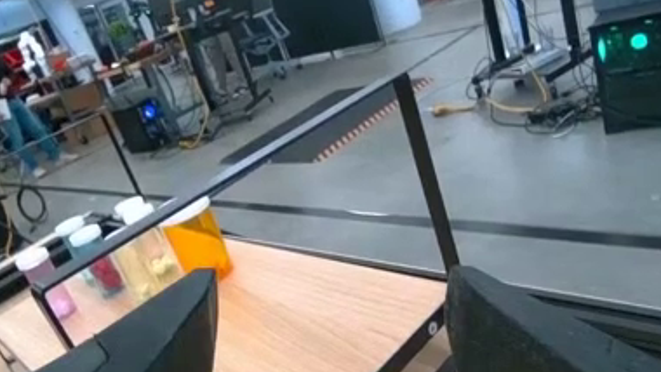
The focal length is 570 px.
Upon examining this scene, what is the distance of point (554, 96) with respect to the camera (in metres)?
3.02

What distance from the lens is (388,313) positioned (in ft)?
1.12

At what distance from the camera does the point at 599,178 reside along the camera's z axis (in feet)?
7.22

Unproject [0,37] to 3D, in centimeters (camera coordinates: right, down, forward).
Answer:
(-263.2, -118.7, 425.7)

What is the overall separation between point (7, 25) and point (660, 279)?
4.63 m

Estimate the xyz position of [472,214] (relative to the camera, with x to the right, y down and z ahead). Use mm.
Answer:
(540, 112, 2234)

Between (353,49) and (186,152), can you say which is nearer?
(186,152)

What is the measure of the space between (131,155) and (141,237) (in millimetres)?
4067

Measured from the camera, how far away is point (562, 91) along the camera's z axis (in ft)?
10.07

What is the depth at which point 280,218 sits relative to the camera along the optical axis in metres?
2.70

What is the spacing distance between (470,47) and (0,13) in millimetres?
3633

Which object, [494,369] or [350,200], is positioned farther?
[350,200]

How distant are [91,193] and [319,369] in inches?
135.80

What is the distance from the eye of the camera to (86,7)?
176.89 inches

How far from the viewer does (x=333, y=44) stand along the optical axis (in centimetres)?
472.0

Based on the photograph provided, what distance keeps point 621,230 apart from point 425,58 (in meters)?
2.64

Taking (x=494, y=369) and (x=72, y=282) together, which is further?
(x=72, y=282)

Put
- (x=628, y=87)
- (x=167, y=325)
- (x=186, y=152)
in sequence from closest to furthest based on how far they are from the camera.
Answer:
(x=167, y=325), (x=628, y=87), (x=186, y=152)

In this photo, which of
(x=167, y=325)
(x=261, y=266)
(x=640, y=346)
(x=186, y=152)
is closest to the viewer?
(x=167, y=325)

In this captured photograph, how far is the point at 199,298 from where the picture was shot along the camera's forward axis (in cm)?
8.7

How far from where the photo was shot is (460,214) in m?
2.26

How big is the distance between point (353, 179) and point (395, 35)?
2.51m

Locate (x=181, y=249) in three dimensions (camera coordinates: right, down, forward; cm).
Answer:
(-12.2, 5.2, 45.1)
